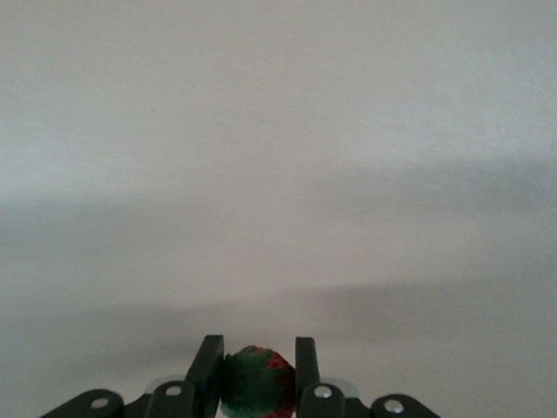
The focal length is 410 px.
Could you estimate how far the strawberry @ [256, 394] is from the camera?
around 140 mm
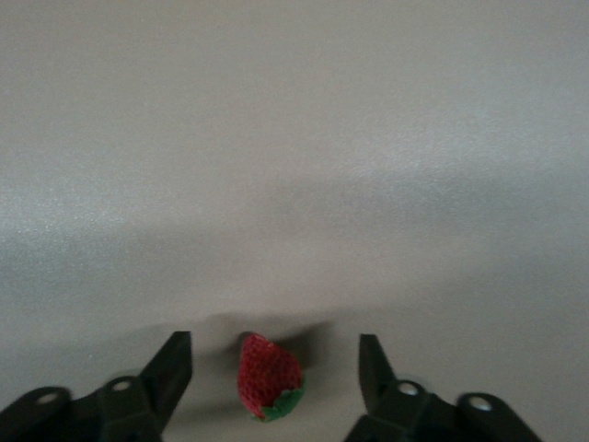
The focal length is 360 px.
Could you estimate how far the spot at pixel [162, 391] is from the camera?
around 123 mm
